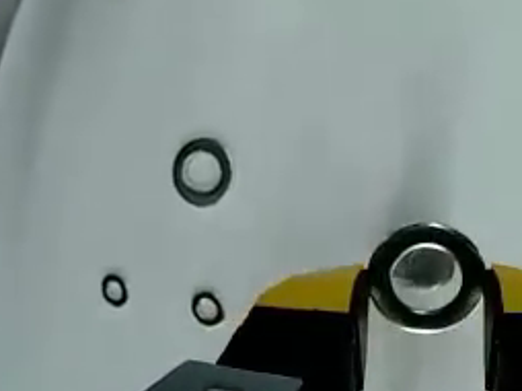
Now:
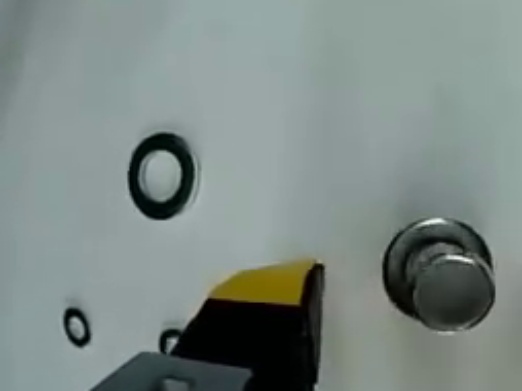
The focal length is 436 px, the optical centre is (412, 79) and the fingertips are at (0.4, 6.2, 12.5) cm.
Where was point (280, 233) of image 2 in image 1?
[301, 227]
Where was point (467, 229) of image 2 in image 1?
[446, 233]
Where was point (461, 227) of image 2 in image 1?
[441, 231]
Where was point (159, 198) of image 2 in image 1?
[200, 189]
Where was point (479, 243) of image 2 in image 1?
[456, 245]
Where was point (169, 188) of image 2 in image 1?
[210, 182]
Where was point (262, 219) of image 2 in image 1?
[286, 213]
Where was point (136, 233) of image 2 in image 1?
[176, 216]
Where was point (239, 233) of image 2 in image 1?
[268, 225]
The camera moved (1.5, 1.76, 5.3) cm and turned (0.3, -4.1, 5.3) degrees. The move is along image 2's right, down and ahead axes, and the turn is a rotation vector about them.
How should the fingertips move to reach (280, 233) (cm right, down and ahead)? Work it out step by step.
Same point in image 1: (301, 227)
Lens distortion: large, but it has little effect on this depth
Corrected for the turn = (301, 227) rotated by (-0.3, 4.1, -5.3) degrees = (347, 235)
Shift in x = 347 − 280 = 67 px
Pixels from centre = 347 − 412 = -65 px
Depth = (focal length × move right − pixels from centre × move ahead) / shift = (436 × 1.5 − (-65) × 5.3) / 67 = (654 − (-344.5)) / 67 = 998.5 / 67 = 14.9 cm
Right of the camera ≈ -4.9 cm
Down from the camera ≈ 5.7 cm
From the fingertips = (right, down, depth) − fingertips = (-4.9, 5.7, 14.9) − (0.4, 6.2, 12.5) = (-5.3, -0.5, 2.4) cm
Between the fingers? no
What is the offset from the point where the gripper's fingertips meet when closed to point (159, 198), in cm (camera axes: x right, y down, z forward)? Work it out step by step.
Same point in image 1: (200, 189)
Lens distortion: too large to triangulate
Depth by eye ≈ 14.9 cm
Right of the camera ≈ -10.2 cm
Down from the camera ≈ 4.8 cm
From the fingertips = (right, down, depth) − fingertips = (-10.2, 4.8, 14.9) − (0.4, 6.2, 12.5) = (-10.6, -1.4, 2.4) cm
Between the fingers? no
